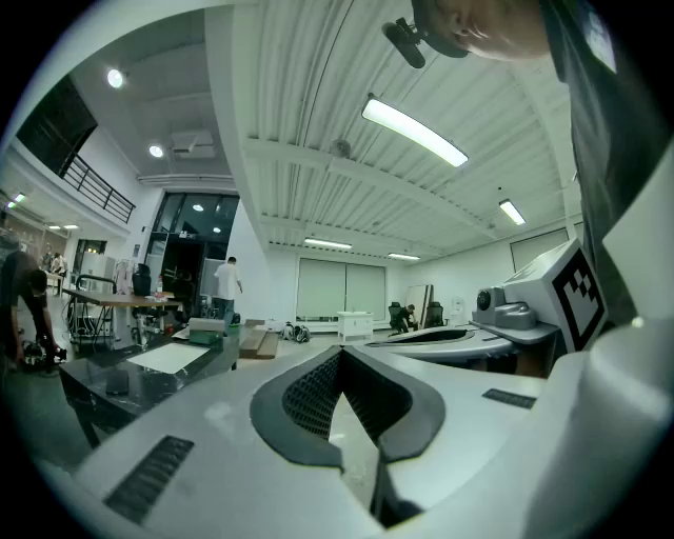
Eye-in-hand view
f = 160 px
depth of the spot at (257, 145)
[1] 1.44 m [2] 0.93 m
1
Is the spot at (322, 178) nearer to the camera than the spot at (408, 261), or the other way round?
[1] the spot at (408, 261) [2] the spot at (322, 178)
2
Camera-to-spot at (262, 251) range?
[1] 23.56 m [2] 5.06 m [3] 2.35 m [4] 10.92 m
2
